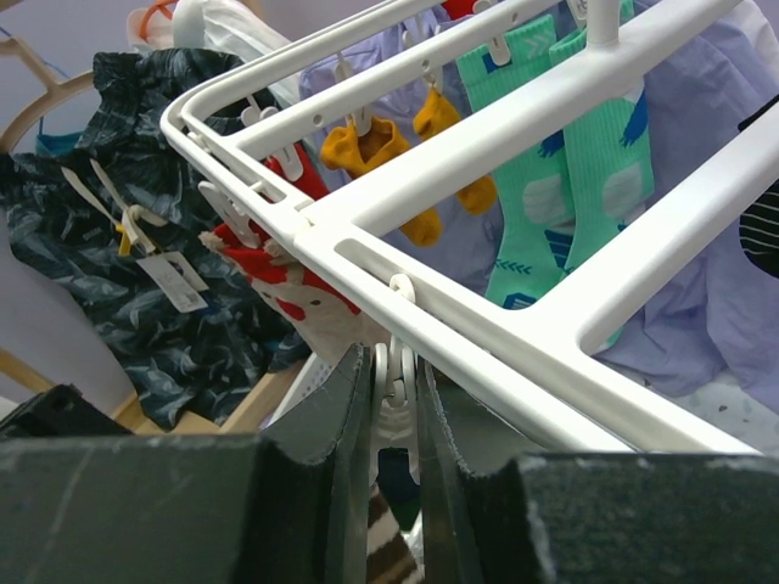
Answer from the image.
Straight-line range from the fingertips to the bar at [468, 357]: five centimetres.
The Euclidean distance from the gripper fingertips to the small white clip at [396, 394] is two centimetres.
